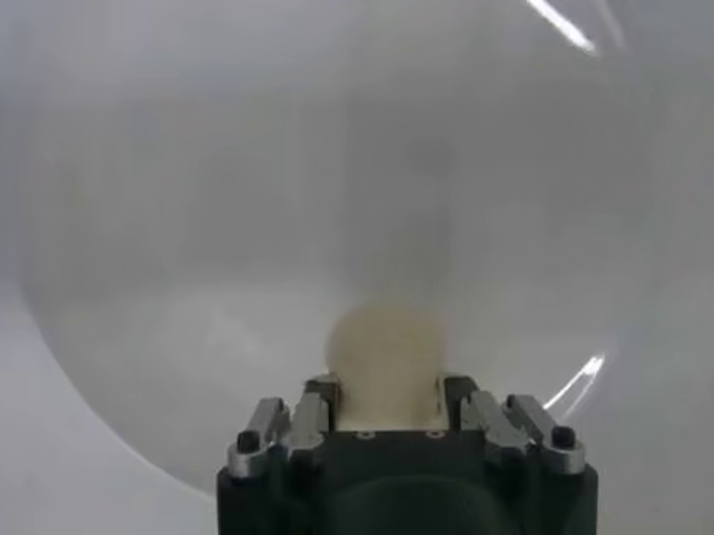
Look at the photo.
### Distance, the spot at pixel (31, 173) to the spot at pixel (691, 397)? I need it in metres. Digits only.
0.367

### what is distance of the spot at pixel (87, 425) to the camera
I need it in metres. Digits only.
0.237

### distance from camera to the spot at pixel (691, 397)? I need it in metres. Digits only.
0.271

